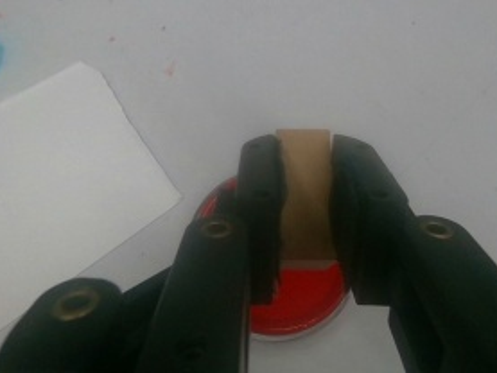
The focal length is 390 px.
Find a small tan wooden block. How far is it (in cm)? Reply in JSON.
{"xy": [305, 144], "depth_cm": 10.9}
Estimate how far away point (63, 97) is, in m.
0.217
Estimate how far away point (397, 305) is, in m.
0.073
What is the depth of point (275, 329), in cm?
16.4
